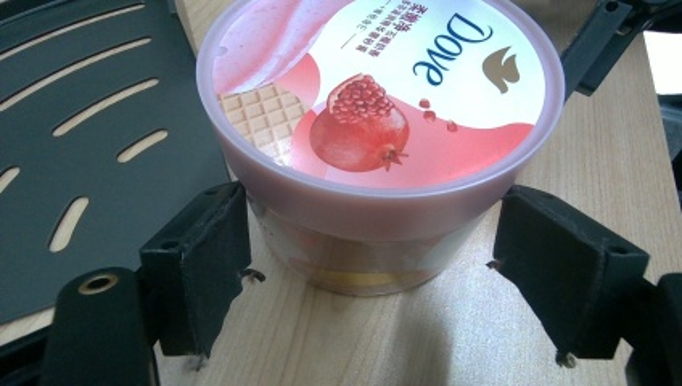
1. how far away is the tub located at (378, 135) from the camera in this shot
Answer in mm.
Roughly 72 mm
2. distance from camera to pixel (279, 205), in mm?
Roughly 77 mm
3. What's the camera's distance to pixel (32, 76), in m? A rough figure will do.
Roughly 0.19 m
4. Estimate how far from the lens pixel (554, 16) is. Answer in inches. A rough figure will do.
Roughly 9 in
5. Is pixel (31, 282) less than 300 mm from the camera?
Yes
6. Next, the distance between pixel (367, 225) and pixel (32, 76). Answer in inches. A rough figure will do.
Roughly 9 in
